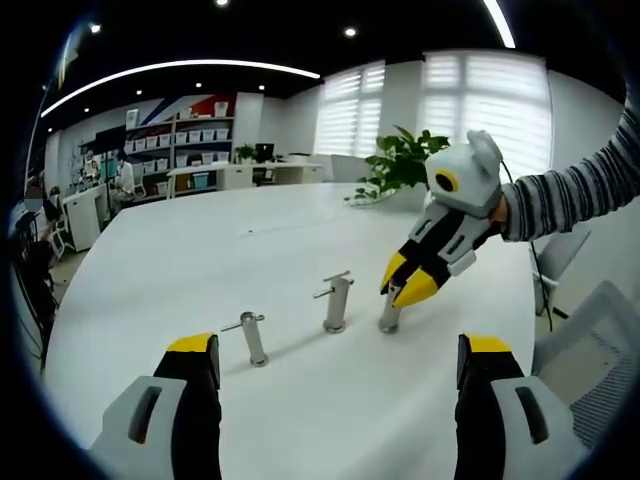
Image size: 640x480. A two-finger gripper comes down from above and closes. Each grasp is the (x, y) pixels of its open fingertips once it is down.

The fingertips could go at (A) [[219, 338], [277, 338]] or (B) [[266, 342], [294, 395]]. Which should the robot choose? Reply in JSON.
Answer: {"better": "A", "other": "finger_hits_object"}

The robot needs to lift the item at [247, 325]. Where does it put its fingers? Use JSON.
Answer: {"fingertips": [[217, 358], [277, 324]]}

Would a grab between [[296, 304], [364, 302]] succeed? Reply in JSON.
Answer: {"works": true}

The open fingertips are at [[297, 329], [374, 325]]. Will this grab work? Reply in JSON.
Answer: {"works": false, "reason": "misses"}

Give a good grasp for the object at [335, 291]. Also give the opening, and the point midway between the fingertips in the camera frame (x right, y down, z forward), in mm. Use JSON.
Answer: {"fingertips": [[301, 310], [358, 301]], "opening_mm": 65, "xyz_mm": [-3, 65, 220]}

